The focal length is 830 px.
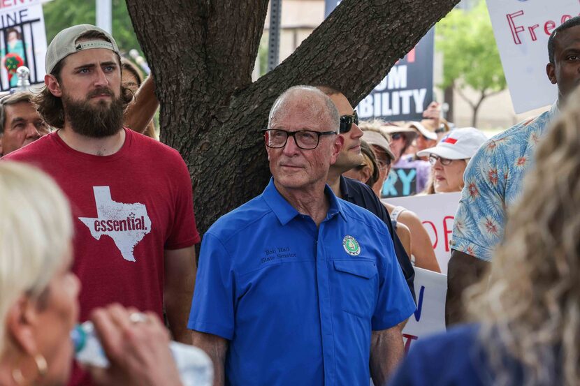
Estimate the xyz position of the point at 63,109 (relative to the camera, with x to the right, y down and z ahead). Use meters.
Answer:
(-1.00, -0.37, 3.66)

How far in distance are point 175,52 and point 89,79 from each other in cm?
71

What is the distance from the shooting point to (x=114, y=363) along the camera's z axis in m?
1.40

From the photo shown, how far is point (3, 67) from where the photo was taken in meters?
7.66

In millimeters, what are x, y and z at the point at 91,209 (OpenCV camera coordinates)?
(-781, 66, 3258)

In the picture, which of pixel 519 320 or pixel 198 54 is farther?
pixel 198 54

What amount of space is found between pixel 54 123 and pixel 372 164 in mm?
2136

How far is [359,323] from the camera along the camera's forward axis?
318 centimetres

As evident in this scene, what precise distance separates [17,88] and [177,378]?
5.36m

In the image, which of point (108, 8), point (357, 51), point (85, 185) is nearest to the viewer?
point (85, 185)

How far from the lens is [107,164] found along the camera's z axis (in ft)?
11.1

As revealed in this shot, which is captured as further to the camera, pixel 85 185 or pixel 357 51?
pixel 357 51

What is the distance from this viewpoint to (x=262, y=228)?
10.4 ft

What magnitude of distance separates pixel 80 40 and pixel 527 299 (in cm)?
284

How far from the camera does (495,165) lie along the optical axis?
3479mm

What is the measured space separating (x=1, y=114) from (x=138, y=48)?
27.0m

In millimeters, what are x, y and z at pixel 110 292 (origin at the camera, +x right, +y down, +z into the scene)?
(-704, 390, 3244)

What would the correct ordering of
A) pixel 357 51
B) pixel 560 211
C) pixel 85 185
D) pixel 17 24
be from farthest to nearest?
pixel 17 24 > pixel 357 51 > pixel 85 185 > pixel 560 211

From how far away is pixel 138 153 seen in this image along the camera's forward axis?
3.50 m

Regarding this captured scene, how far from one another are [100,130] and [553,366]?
99.4 inches

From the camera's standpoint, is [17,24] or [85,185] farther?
[17,24]

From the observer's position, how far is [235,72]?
169 inches

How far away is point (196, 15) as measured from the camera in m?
4.29
